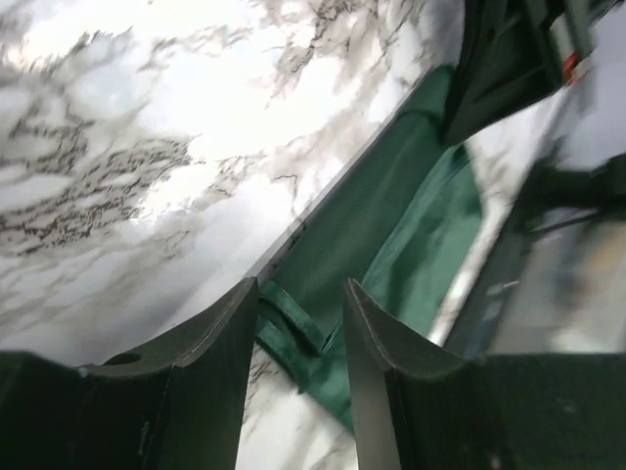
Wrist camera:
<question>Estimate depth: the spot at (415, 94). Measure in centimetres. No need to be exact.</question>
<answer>Roughly 27 centimetres.</answer>
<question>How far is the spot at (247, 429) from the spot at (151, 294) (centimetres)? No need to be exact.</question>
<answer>~10 centimetres</answer>
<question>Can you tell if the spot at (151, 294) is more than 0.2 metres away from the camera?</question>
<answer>no</answer>
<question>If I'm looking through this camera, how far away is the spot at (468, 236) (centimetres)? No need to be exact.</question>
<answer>35 centimetres from the camera.</answer>
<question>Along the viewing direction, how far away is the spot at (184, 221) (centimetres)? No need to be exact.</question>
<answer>Looks like 16 centimetres.</answer>
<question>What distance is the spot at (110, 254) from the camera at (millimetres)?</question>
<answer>About 137 millimetres from the camera.</answer>
